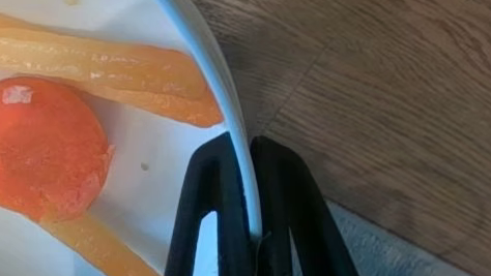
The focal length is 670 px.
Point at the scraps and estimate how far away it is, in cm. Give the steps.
Pixel: (25, 117)
Edges: (10, 209), (61, 83)
Apparent size = √((61 − 10)² + (209 − 83)²) = 136 px
Physical size ≈ 2.9 cm
Depth = focal length × physical size ÷ apparent size = 670 × 2.9 ÷ 136 = 14.3 cm
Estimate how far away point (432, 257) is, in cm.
73.8
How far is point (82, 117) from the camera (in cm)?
13.8
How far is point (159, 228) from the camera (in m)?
0.154
